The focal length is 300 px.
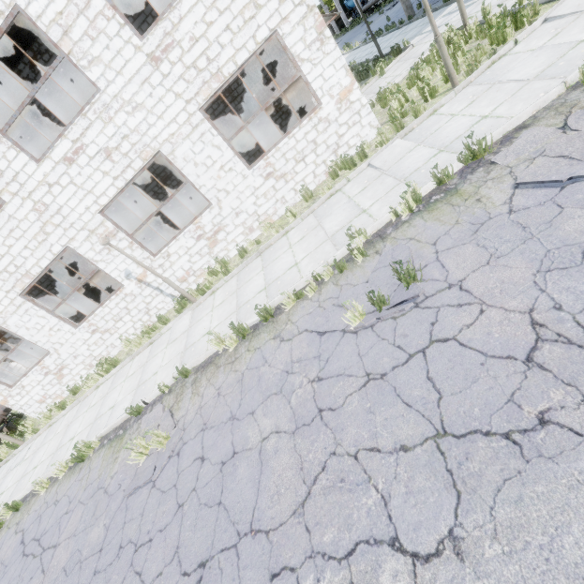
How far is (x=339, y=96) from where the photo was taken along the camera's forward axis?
8735 millimetres

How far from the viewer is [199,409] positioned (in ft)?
19.7

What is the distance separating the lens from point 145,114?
8.29 meters

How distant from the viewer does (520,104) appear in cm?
568

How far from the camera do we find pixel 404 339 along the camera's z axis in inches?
157

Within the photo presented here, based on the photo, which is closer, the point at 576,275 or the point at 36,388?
the point at 576,275

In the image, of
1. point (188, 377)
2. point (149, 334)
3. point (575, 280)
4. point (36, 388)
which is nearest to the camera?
point (575, 280)

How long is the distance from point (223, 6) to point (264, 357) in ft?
28.1

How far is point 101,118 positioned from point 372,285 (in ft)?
28.4

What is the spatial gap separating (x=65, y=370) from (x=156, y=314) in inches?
200

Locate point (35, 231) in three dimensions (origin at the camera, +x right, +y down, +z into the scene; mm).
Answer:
(-8147, -1934, 9463)

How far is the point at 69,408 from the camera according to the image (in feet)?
37.7

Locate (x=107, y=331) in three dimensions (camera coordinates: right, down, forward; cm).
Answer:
(-727, 155, 1179)

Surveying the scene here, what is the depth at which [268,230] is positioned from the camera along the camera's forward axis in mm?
10160

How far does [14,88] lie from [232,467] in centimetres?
2054

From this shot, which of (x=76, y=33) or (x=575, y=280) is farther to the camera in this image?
(x=76, y=33)

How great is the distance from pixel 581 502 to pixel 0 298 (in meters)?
14.9

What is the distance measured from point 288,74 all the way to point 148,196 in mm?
10376

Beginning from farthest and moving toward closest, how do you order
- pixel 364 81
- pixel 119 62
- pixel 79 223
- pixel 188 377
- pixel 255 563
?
pixel 364 81
pixel 79 223
pixel 119 62
pixel 188 377
pixel 255 563

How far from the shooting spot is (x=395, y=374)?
3.75 meters

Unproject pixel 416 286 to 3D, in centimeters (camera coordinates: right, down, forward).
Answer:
(180, -8, 434)

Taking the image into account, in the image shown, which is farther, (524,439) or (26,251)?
(26,251)

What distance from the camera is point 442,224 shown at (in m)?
4.93
